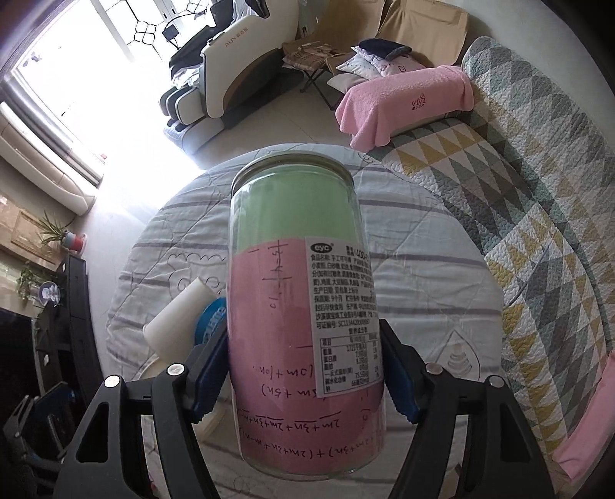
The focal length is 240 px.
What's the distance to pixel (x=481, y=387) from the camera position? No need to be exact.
6 centimetres
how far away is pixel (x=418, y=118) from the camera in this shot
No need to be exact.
66 centimetres
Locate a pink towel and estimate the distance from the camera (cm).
(x=408, y=104), 59 centimetres
